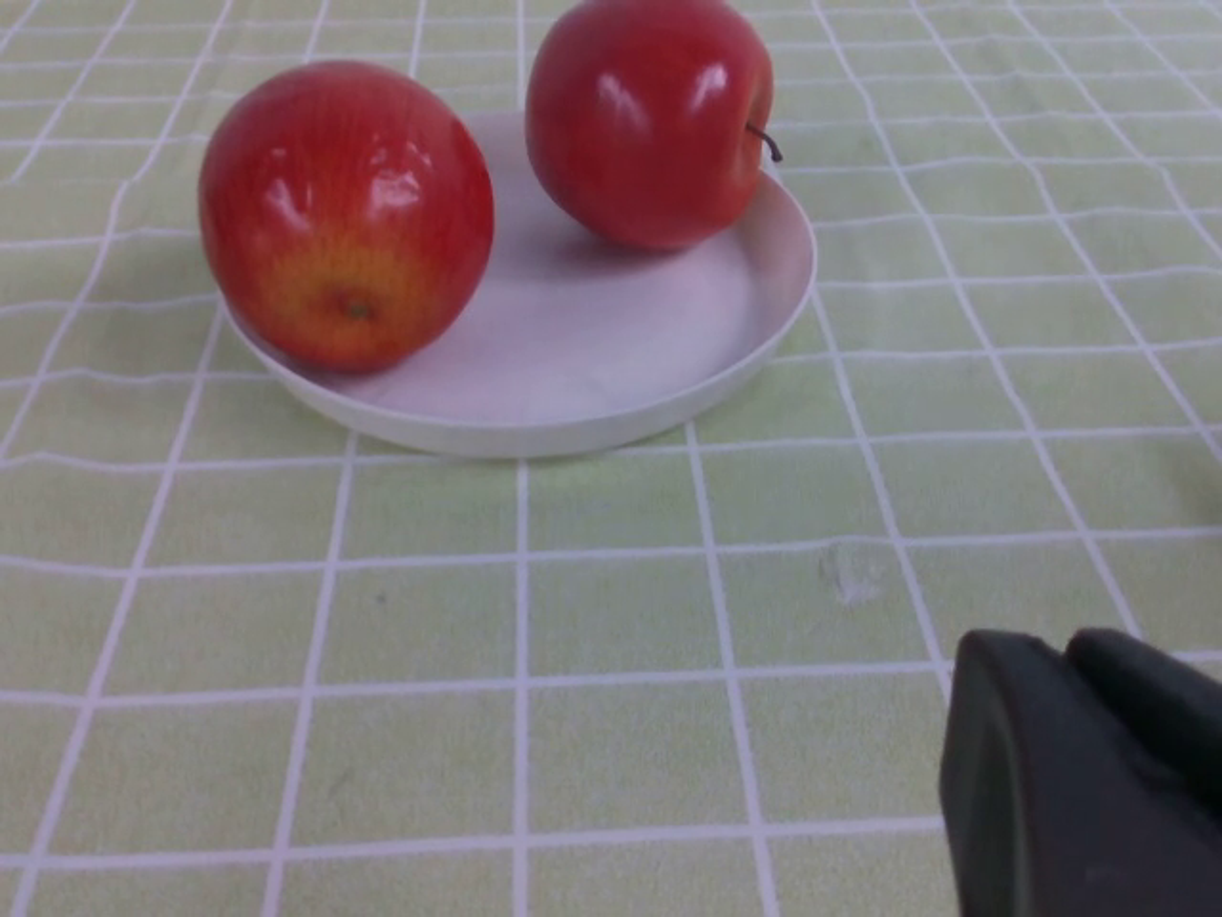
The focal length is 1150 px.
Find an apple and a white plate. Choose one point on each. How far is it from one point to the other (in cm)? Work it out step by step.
Apple: pixel (346, 191), depth ≈ 29.7 cm
White plate: pixel (587, 348), depth ≈ 36.0 cm
Offset in the image plane ≈ 6.9 cm
Depth offset = 36.0 − 29.7 = 6.3 cm
Total distance = √(offset in the image plane² + depth offset²) = √(6.9² + 6.3²) = 9.3 cm
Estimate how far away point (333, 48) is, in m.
0.537
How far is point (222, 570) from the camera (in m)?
0.297
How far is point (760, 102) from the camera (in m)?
0.347
